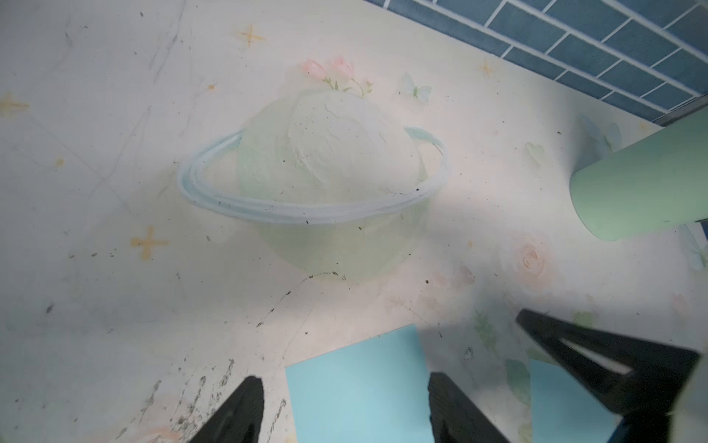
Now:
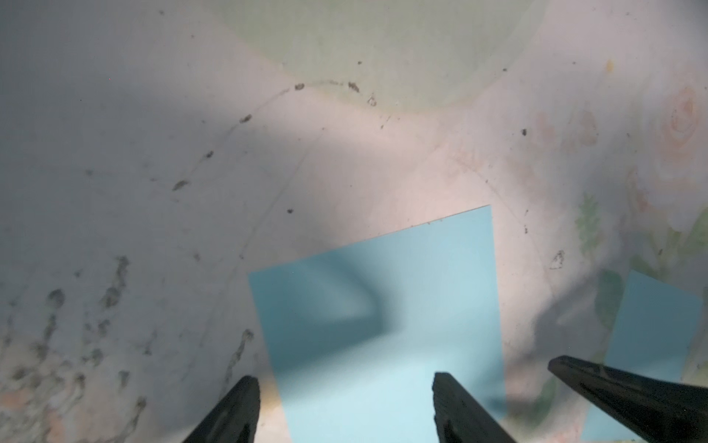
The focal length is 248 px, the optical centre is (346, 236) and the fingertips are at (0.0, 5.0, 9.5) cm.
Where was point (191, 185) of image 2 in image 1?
[263, 324]
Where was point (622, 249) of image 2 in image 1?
[517, 344]
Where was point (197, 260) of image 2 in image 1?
[263, 360]
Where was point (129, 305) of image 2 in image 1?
[231, 384]
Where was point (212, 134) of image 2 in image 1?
[274, 301]
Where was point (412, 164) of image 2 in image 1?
[366, 304]
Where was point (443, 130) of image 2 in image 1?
[381, 286]
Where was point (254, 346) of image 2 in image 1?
[286, 409]
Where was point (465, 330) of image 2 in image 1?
[413, 401]
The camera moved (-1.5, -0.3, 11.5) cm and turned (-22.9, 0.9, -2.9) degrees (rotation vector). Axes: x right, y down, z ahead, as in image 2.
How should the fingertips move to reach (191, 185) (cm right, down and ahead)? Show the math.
Match in image 1: (263, 324)
Lens distortion: small
Corrected for the turn = (263, 324) rotated by (22.9, -0.9, 2.9) degrees = (261, 218)
Disparity in x = 261 - 191 = 70 px
Pixels from centre = 261 - 346 = -85 px
Depth = (focal length * move right - pixels from centre * move ahead) / disparity = (248 * (-1.5) - (-85) * 11.5) / 70 = (-372 - (-977.5)) / 70 = 605.5 / 70 = 8.7 cm
Right of the camera = (x - centre x) * depth / focal length = (191 - 346) * 8.7 / 248 = -5.4 cm
Down from the camera = (y - centre y) * depth / focal length = (185 - 236) * 8.7 / 248 = -1.8 cm
From the fingertips = (right, down, depth) - fingertips = (-5.4, -1.8, 8.7) - (0.0, 5.0, 9.5) = (-5.4, -6.8, -0.8) cm
Between the fingers? no
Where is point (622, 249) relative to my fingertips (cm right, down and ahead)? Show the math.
Match in image 1: (517, 344)
Lens distortion: small
Corrected for the turn = (517, 344) rotated by (22.9, -0.9, 2.9) degrees = (494, 246)
Disparity in x = 494 - 622 = -128 px
Pixels from centre = 494 - 346 = 148 px
Depth = (focal length * move right - pixels from centre * move ahead) / disparity = (248 * (-1.5) - 148 * 11.5) / (-128) = (-372 - 1702) / (-128) = -2074 / (-128) = 16.2 cm
Right of the camera ~ 18.1 cm
Down from the camera ~ 0.7 cm
From the fingertips = (right, down, depth) - fingertips = (18.1, 0.7, 16.2) - (0.0, 5.0, 9.5) = (18.1, -4.3, 6.7) cm
Between the fingers? no
